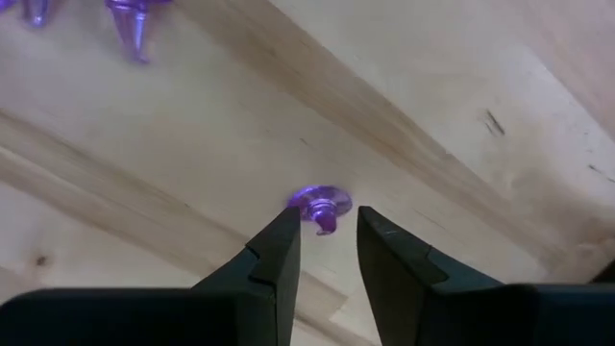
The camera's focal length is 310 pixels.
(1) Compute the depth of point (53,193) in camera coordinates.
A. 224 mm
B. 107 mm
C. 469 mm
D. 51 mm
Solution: B
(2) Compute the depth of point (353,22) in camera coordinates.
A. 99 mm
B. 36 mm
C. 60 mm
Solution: A
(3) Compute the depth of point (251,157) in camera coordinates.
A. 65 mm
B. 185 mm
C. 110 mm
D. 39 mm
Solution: C
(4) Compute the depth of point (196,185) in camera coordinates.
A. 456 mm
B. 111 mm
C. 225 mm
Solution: B
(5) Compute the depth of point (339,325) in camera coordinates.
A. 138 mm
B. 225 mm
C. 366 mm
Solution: A
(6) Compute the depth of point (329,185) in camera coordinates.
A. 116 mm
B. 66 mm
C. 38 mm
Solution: A
